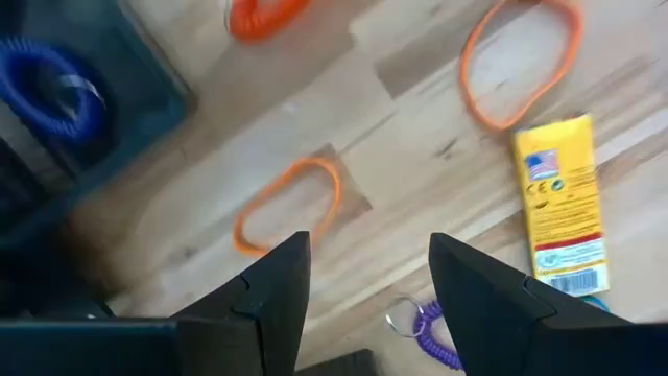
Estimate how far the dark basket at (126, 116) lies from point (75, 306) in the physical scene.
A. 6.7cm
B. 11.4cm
B

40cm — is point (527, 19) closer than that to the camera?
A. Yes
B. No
A

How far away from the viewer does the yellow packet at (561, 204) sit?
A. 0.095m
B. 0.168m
B

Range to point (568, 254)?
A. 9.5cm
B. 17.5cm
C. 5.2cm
B

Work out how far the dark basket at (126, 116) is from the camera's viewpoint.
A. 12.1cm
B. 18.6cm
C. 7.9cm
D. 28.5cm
B

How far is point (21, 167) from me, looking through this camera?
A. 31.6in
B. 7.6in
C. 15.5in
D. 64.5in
B

